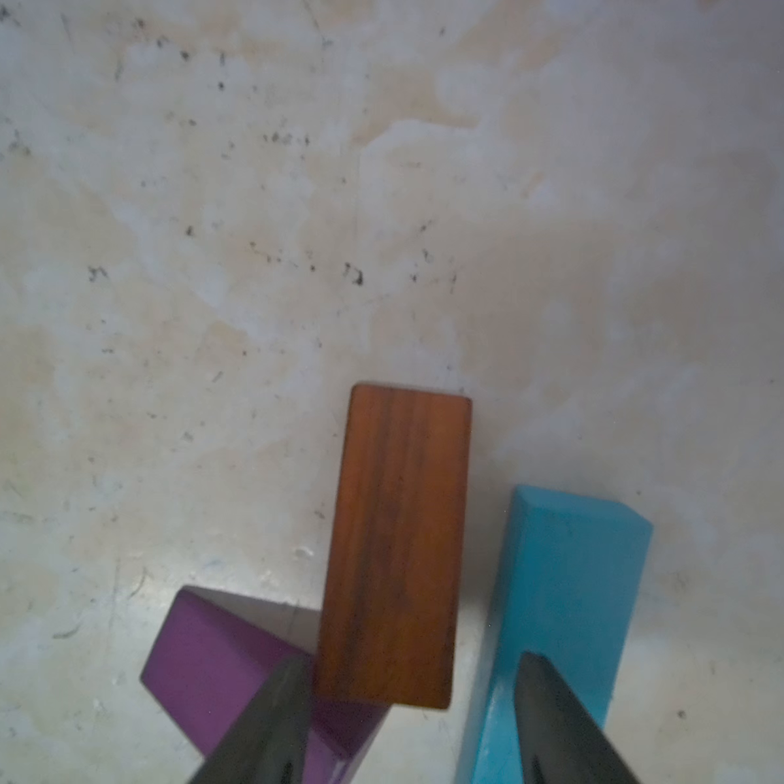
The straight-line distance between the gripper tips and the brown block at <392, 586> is 1.8 centimetres.
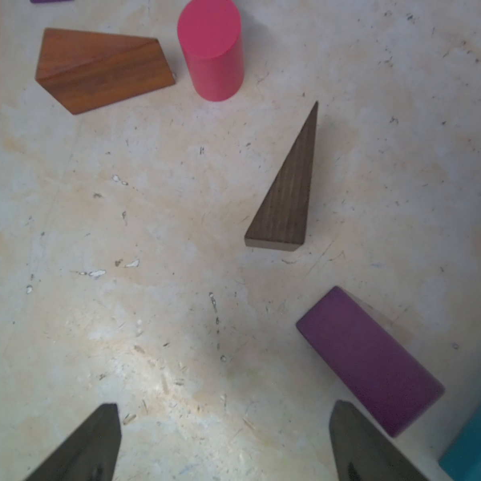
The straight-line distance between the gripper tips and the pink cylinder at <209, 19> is 15.5 centimetres.
